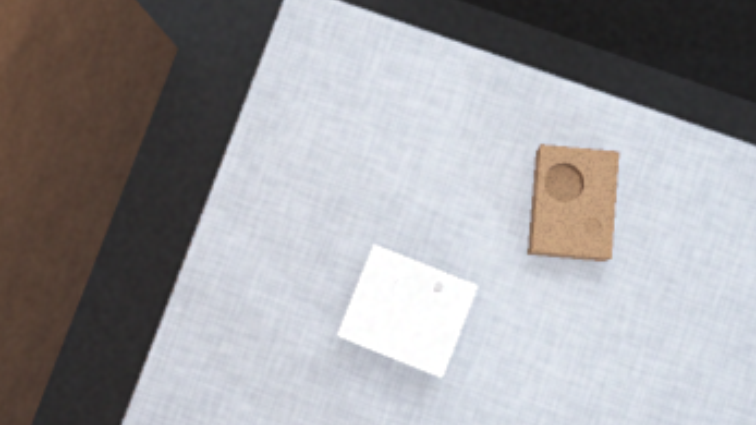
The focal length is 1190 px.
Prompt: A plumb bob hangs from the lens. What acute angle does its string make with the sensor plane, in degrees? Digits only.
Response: 84

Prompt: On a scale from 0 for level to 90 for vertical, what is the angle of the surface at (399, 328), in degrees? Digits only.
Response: 0

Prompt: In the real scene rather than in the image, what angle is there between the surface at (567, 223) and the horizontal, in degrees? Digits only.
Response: 0

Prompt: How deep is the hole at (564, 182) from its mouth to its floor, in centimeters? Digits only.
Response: 2.0

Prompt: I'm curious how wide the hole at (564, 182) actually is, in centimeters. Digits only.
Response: 3.8

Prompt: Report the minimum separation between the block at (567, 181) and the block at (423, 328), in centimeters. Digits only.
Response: 6.1

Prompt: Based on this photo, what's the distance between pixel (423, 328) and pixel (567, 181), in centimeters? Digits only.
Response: 20.1

